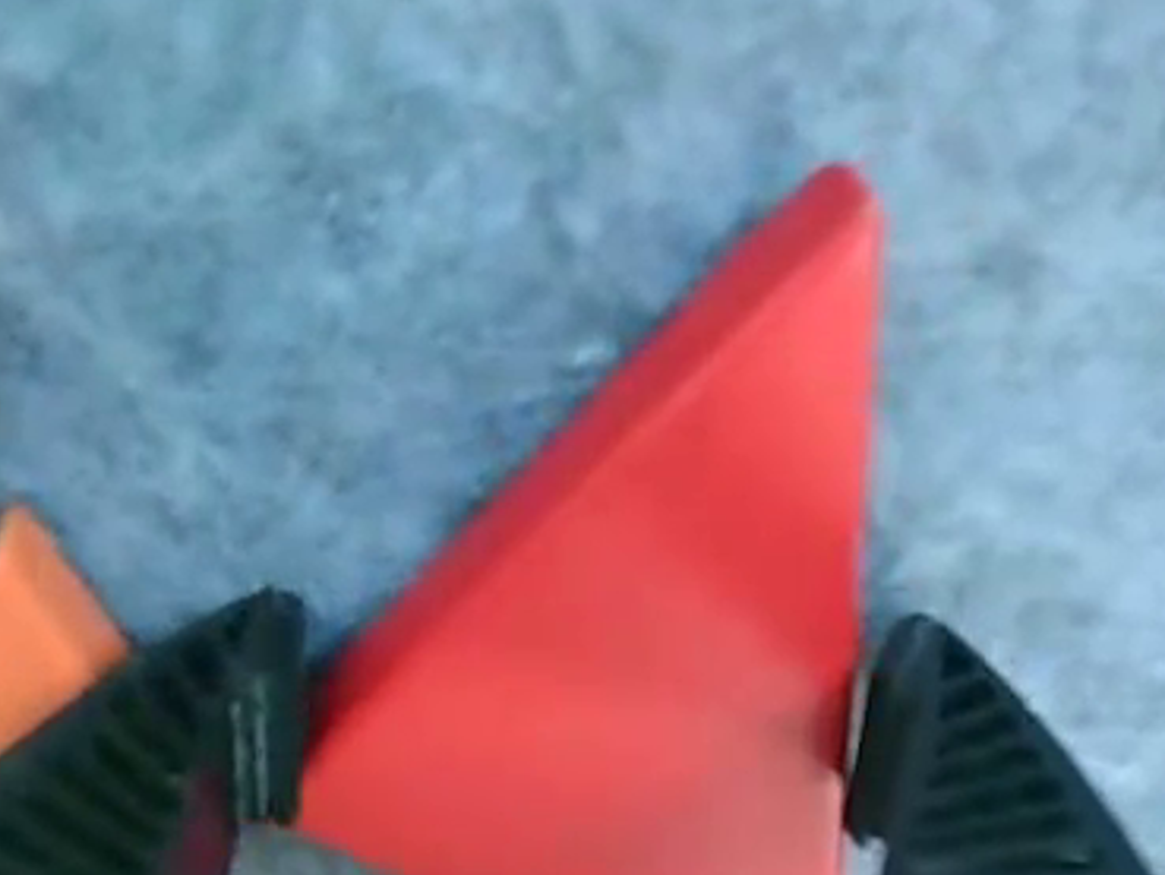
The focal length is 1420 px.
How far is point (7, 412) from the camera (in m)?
0.10
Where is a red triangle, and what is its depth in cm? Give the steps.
Position in the image: (582, 734)
Edge pixels: (416, 581), (860, 612)
Span in pixels = √((860 − 416)² + (612 − 581)²) = 445 px
Real span ≈ 3.3 cm
Distance from the camera = focal length × real span ÷ span in pixels = 1420 × 3.3 ÷ 445 = 10.5 cm
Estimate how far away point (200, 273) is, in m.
0.10
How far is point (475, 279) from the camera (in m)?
0.10
